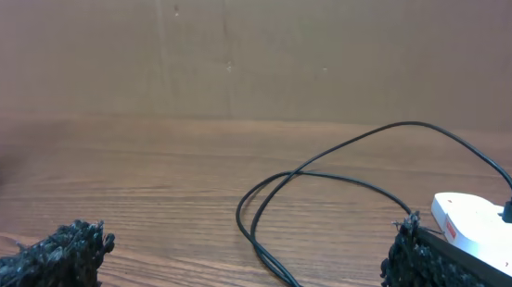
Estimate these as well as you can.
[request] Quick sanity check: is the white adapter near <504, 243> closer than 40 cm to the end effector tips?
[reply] yes
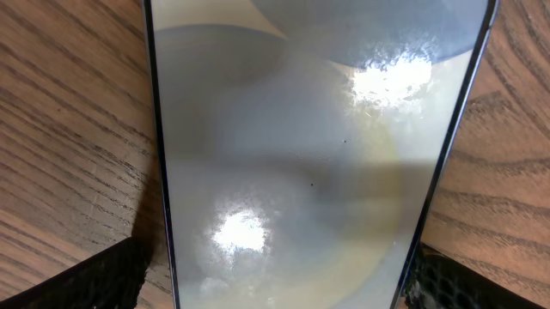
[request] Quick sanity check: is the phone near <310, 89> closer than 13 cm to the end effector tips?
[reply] yes
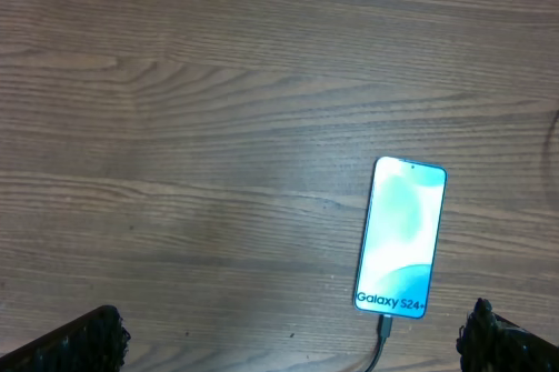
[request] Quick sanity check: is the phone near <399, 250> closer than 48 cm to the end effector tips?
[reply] yes
